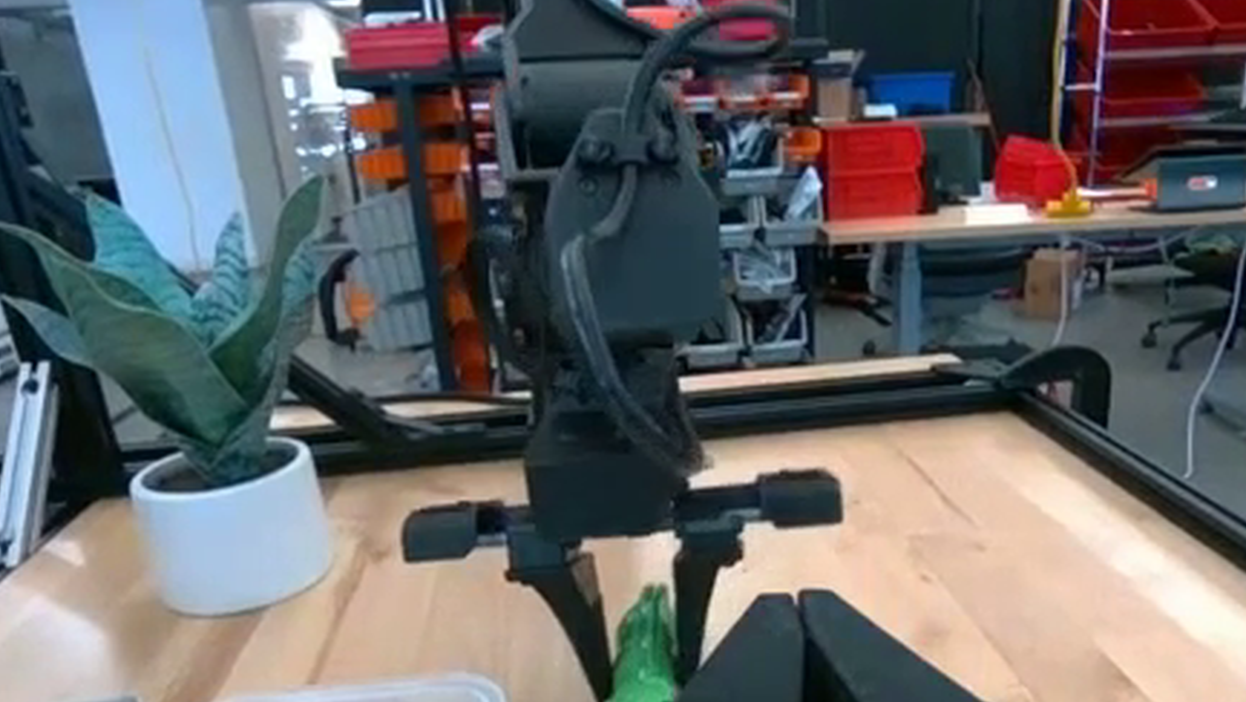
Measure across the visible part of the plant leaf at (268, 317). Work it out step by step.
Real size ≈ 10.0 cm
Edges: (234, 386), (319, 216)
Apparent size = √((319 - 234)² + (386 - 216)²) = 190 px
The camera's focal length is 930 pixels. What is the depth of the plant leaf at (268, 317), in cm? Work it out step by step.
Distance = focal length · real size / apparent size = 930 · 10.0 / 190 = 48.9 cm
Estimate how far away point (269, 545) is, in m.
0.520
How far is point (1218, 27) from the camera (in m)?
3.555
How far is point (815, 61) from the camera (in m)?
2.191
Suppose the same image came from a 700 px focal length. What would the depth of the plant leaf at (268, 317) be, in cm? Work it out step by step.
Distance = focal length · real size / apparent size = 700 · 10.0 / 190 = 36.8 cm
